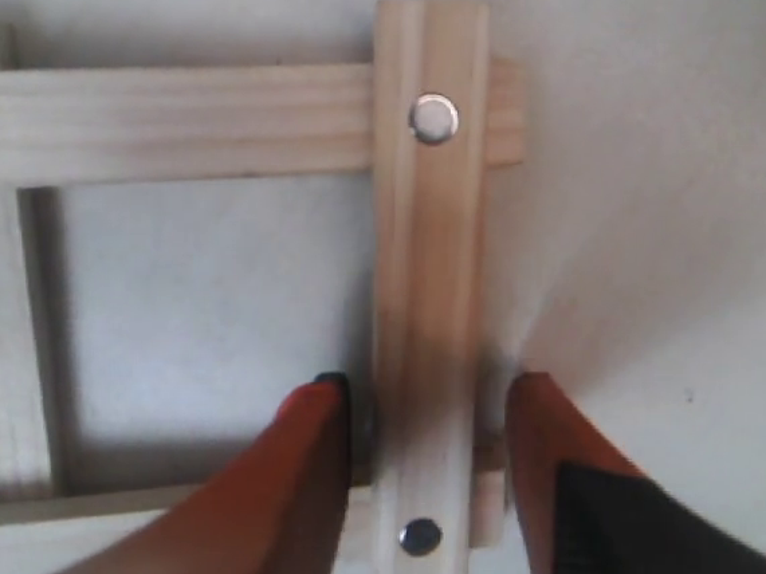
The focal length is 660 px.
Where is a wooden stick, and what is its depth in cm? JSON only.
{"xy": [75, 126], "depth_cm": 9.7}
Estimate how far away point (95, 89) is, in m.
0.097
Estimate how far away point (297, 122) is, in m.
0.101
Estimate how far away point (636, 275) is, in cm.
12.9
